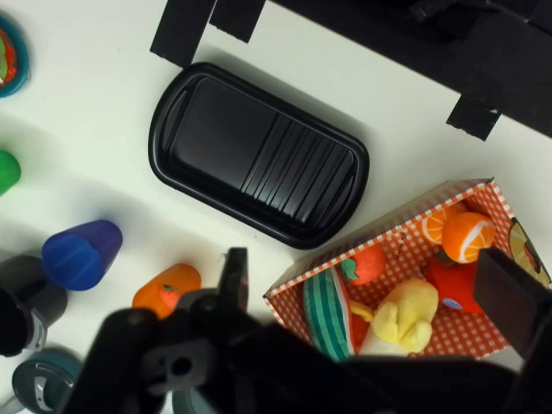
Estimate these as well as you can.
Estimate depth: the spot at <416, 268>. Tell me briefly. 0.533 meters.
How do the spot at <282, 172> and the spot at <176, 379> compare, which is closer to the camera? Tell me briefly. The spot at <176, 379>.
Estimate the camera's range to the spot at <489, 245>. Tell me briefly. Close to 0.434 meters.
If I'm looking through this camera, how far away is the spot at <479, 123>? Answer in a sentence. I'd say 0.477 meters.
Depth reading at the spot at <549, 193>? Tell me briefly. Roughly 0.491 meters from the viewpoint.
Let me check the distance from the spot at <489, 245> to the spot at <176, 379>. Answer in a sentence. It comes to 0.404 meters.
